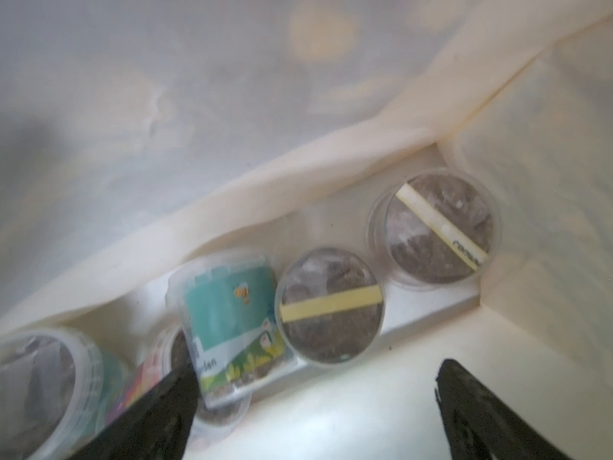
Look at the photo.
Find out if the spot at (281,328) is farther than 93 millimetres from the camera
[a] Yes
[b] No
a

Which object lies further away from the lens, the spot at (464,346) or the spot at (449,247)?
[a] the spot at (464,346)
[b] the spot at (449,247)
a

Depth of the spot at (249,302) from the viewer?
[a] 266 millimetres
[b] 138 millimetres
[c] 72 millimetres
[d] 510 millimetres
b

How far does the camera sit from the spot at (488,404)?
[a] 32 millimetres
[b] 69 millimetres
b

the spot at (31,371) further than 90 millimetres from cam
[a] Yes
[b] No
a

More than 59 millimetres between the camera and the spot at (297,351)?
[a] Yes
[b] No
a

